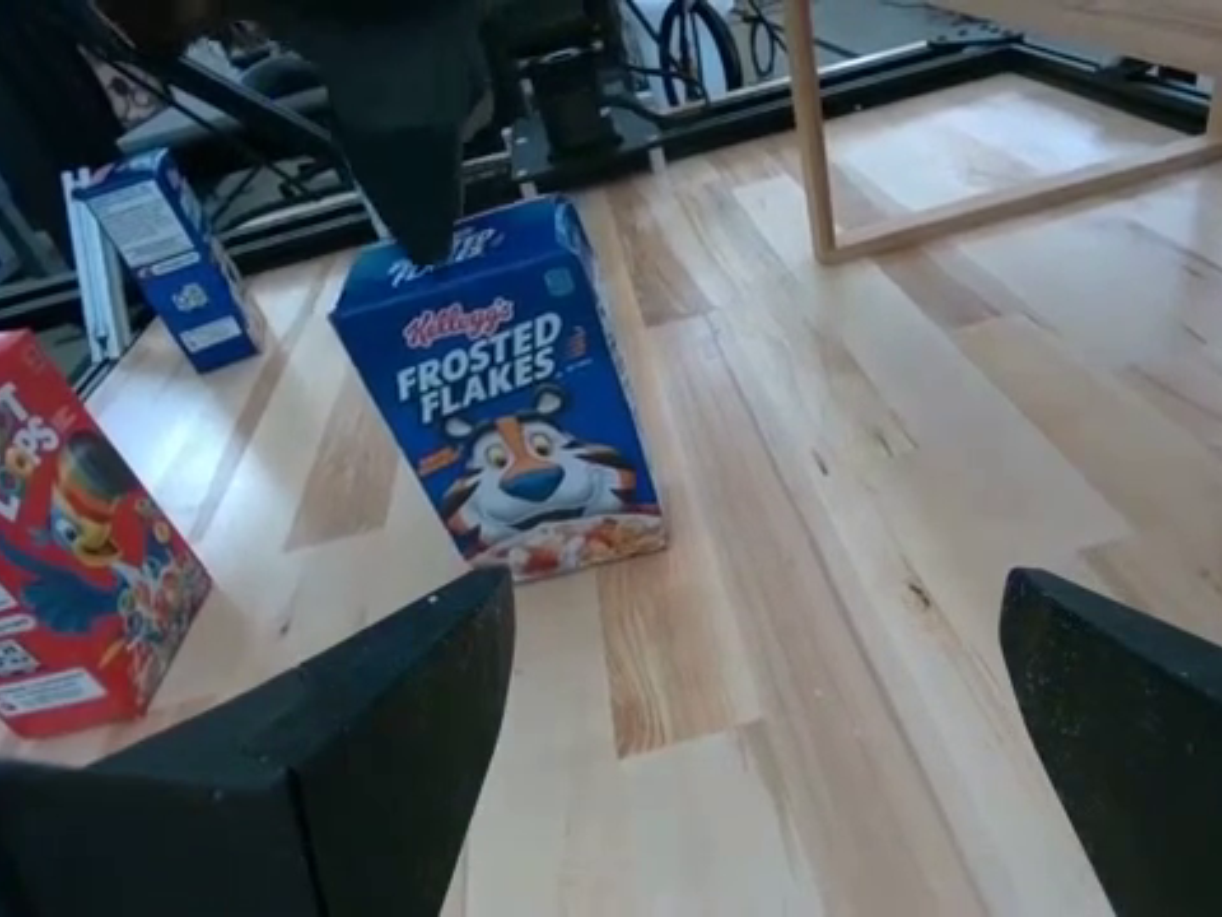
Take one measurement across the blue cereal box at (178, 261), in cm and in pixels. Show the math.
True size ≈ 5.5 cm
Edges: (141, 286), (214, 237)
Size in pixels = √((214 − 141)² + (286 − 237)²) = 88 px
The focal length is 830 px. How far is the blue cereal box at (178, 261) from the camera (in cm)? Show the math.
Distance from the camera = focal length × true size ÷ size in pixels = 830 × 5.5 ÷ 88 = 51.9 cm
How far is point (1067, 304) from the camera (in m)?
0.38
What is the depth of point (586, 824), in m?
0.22
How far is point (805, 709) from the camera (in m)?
0.23
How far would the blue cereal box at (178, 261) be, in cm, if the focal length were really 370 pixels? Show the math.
Distance from the camera = focal length × true size ÷ size in pixels = 370 × 5.5 ÷ 88 = 23.1 cm
